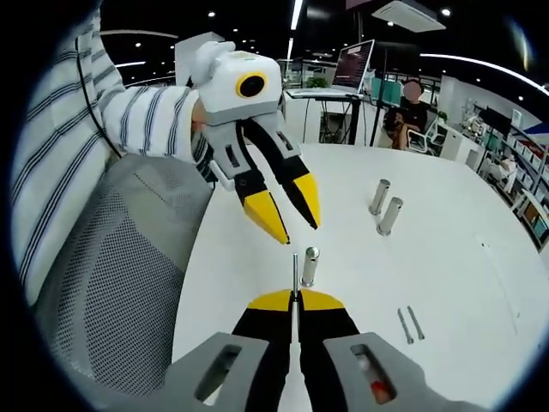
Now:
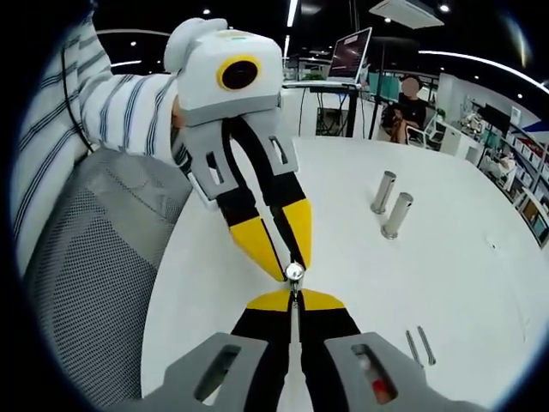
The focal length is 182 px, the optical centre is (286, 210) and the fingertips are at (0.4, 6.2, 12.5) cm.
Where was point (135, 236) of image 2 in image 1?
[163, 235]
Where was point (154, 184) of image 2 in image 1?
[178, 187]
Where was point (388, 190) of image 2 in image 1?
[383, 195]
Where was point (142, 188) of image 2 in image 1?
[168, 191]
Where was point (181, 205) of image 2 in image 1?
[203, 207]
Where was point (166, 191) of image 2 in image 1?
[189, 194]
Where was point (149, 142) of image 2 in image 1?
[170, 144]
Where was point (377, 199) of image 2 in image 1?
[373, 202]
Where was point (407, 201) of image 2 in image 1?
[398, 204]
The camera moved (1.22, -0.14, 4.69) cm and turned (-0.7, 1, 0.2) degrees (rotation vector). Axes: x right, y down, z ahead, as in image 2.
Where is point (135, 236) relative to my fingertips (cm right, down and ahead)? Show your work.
In image 1: (163, 235)
Lens distortion: too large to triangulate
Depth ≈ 19.1 cm
Right of the camera ≈ -21.5 cm
Down from the camera ≈ 3.7 cm
From the fingertips = (right, down, depth) − fingertips = (-21.5, 3.7, 19.1) − (0.4, 6.2, 12.5) = (-21.9, -2.5, 6.6) cm
Between the fingers? no
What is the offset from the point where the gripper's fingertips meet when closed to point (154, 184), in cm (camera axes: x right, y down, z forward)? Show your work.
In image 1: (178, 187)
Lens distortion: too large to triangulate
Depth ≈ 23.8 cm
Right of the camera ≈ -21.5 cm
Down from the camera ≈ -4.3 cm
From the fingertips = (right, down, depth) − fingertips = (-21.5, -4.3, 23.8) − (0.4, 6.2, 12.5) = (-21.9, -10.5, 11.3) cm
Between the fingers? no
